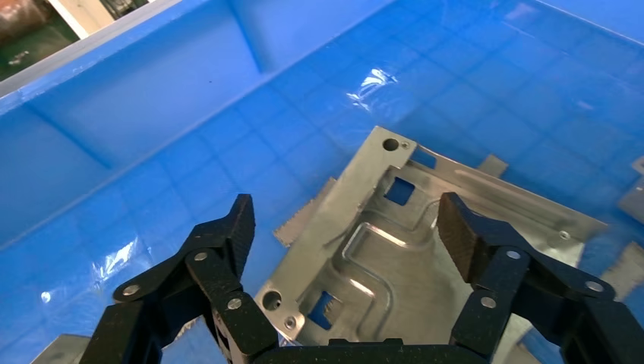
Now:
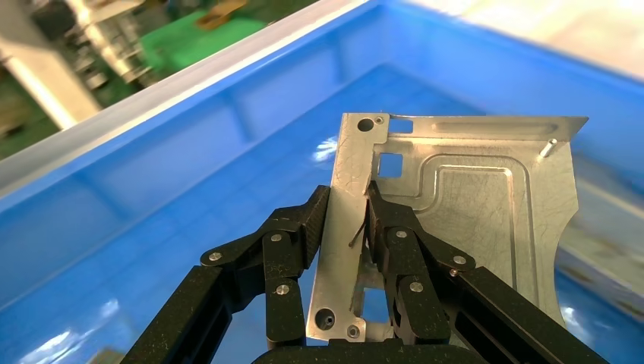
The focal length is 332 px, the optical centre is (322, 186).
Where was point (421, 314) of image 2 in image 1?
on the gripper
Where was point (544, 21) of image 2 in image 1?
out of view
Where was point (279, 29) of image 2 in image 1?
out of view
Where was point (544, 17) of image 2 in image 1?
out of view
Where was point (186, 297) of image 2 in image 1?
on the gripper
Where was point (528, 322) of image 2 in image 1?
on the gripper
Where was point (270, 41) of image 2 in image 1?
out of view
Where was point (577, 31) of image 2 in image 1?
out of view
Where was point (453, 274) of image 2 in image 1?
on the gripper
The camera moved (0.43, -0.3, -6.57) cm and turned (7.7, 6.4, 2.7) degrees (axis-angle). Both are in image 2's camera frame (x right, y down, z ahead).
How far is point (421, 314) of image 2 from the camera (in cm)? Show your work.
In image 1: it moves with the camera, so can't triangulate
Depth by eye ≈ 8.5 cm
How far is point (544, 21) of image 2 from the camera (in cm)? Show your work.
In image 1: out of view, so can't triangulate
Depth by eye ≈ 43.2 cm
